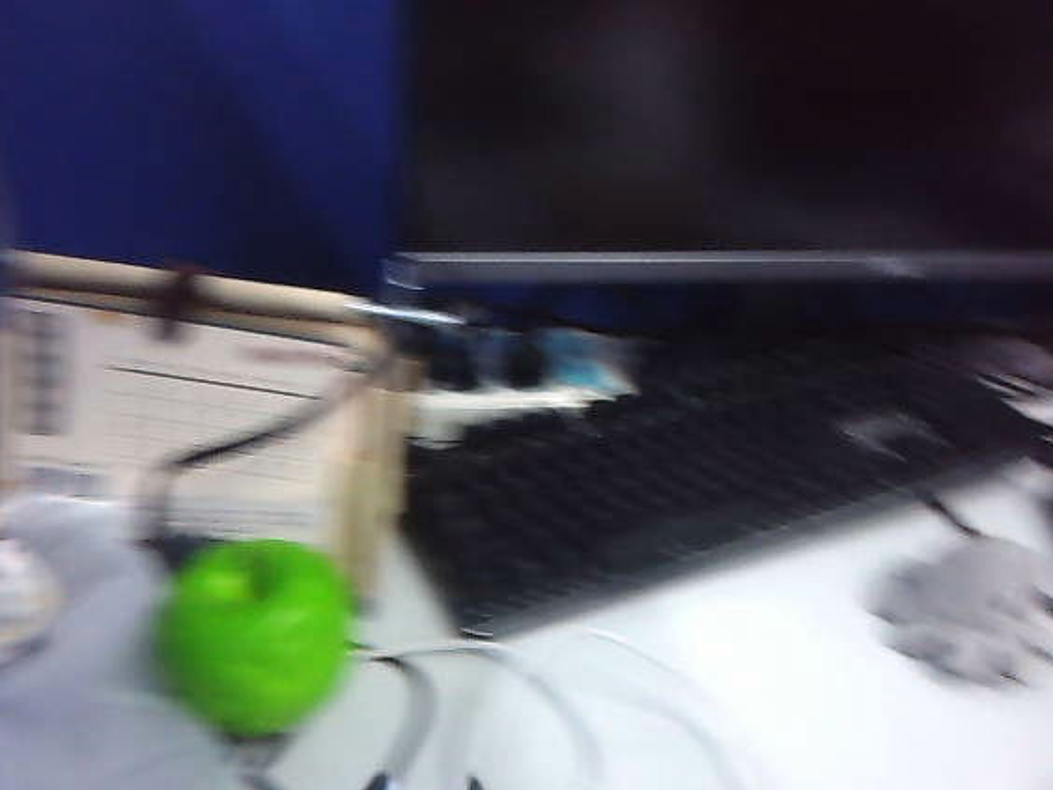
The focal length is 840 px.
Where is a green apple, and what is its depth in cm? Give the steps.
Position in the image: (254, 626)
Endpoints: (254, 540), (254, 734)
Size in the image = 734 - 540 = 194 px
Real size ≈ 8.0 cm
Depth = focal length · real size / size in the image = 840 · 8.0 / 194 = 34.6 cm
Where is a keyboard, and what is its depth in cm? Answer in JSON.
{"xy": [553, 512], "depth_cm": 46.3}
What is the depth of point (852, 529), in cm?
54.0
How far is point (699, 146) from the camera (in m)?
0.449
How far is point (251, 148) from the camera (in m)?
0.547
